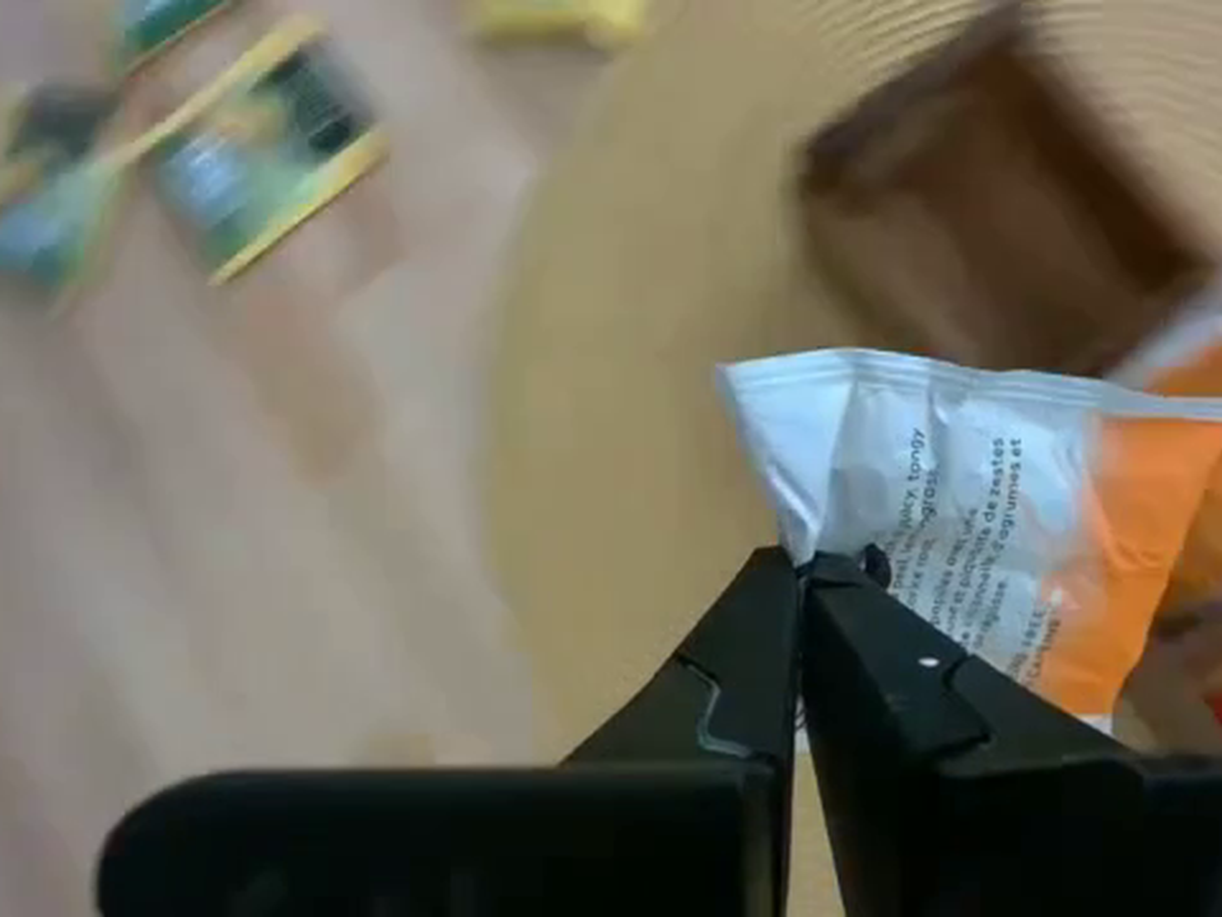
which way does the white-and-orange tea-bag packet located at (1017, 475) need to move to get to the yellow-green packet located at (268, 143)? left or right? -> left
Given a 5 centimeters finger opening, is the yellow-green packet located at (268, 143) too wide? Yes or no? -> Yes.
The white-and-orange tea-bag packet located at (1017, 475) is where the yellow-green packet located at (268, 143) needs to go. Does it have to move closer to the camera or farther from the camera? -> closer
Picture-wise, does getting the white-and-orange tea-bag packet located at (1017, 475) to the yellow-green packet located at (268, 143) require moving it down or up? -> up
